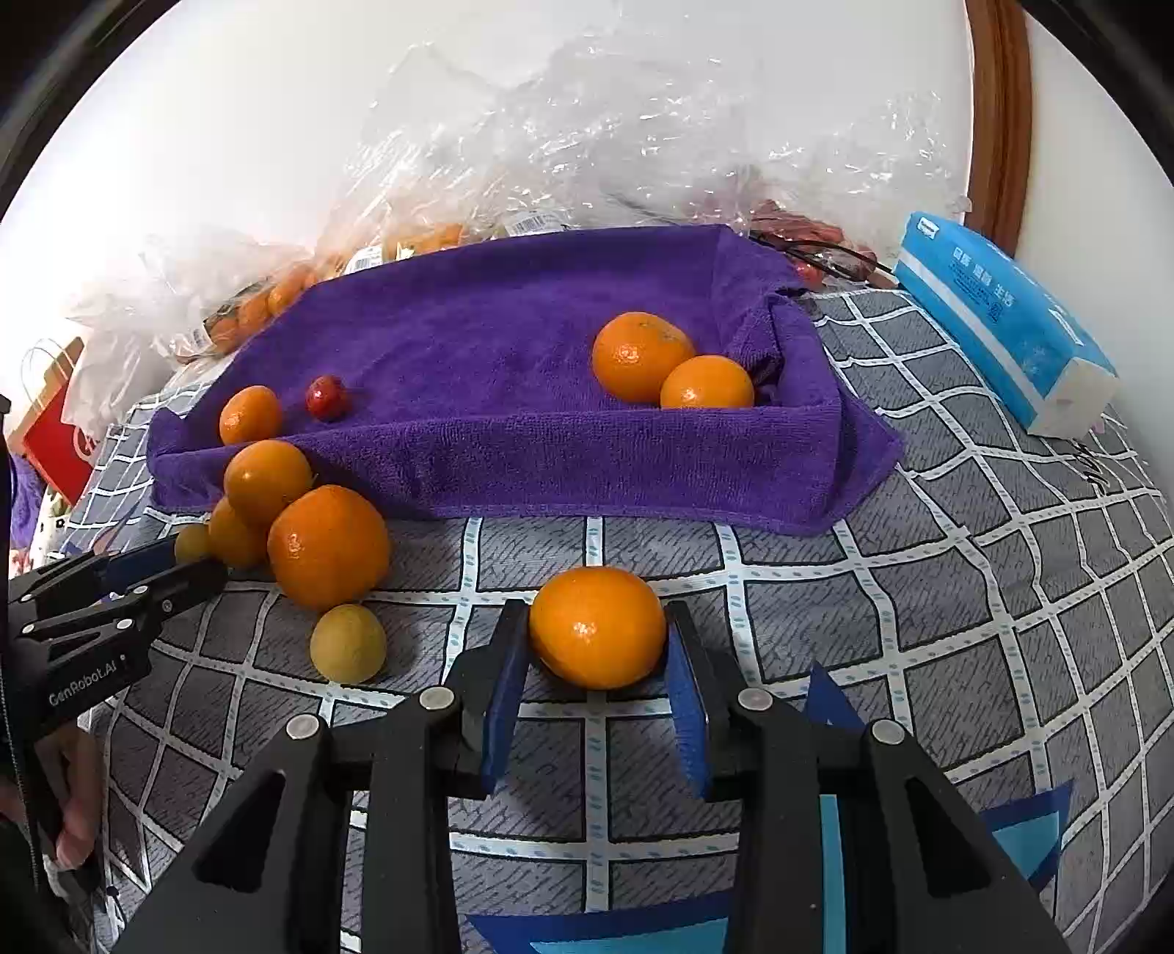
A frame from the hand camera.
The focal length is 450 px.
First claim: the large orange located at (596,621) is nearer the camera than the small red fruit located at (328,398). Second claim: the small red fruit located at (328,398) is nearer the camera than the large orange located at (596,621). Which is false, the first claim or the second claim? the second claim
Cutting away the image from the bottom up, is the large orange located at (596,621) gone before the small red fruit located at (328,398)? yes
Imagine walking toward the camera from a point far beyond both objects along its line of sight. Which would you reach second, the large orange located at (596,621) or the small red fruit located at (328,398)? the large orange
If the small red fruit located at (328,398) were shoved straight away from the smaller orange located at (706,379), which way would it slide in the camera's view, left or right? left
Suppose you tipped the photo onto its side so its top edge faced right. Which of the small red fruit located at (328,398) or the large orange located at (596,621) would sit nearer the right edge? the small red fruit
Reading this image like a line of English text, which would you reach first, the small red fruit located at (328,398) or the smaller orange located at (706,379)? the small red fruit
